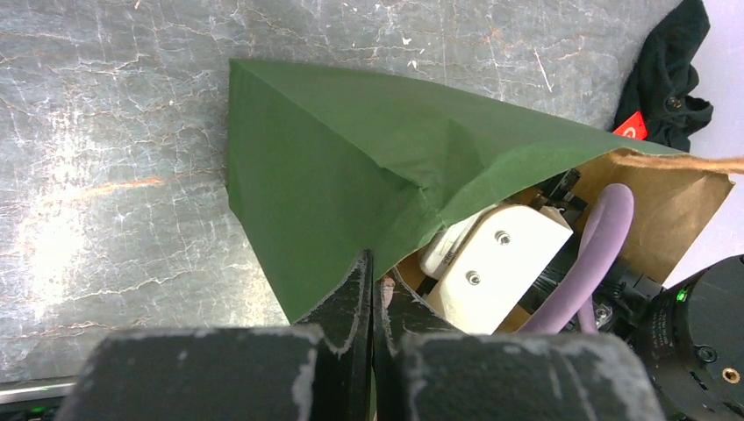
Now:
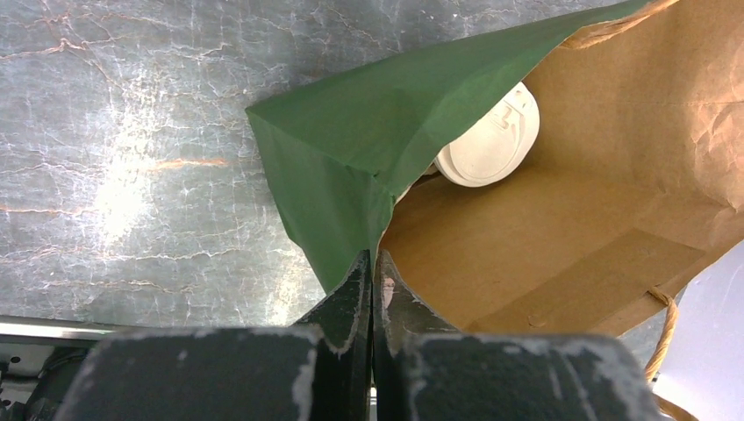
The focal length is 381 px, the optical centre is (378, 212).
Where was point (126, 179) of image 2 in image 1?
[48, 213]
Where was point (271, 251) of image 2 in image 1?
[226, 267]
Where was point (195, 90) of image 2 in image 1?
[114, 107]
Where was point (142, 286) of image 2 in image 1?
[85, 328]
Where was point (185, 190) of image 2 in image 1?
[120, 216]
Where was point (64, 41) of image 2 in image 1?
out of view
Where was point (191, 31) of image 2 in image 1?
[100, 44]
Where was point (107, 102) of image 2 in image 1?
[11, 130]
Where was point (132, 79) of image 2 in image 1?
[38, 102]
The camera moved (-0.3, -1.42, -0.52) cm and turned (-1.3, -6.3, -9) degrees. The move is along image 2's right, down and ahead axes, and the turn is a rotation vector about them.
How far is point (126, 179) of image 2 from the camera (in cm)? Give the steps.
Match in image 1: (48, 213)
Lens distortion: small
Corrected for the turn = (48, 213) rotated by (1.3, 6.3, 9) degrees = (119, 160)
Parallax in y = 160 - 179 = -19 px
Pixels from centre = 160 - 212 = -52 px
Depth = (focal length × move down - pixels from centre × move ahead) / parallax = (381 × (-1.42) - (-52) × (-0.52)) / (-19) = (-541.02 - 27.04) / (-19) = -568.06 / (-19) = 29.9 cm
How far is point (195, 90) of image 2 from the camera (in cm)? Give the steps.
Match in image 1: (114, 107)
Lens distortion: small
Corrected for the turn = (114, 107) rotated by (1.3, 6.3, 9) degrees = (189, 70)
Parallax in y = 70 - 90 = -20 px
Pixels from centre = 70 - 212 = -142 px
Depth = (focal length × move down - pixels from centre × move ahead) / parallax = (381 × (-1.42) - (-142) × (-0.52)) / (-20) = (-541.02 - 73.84) / (-20) = -614.86 / (-20) = 30.7 cm
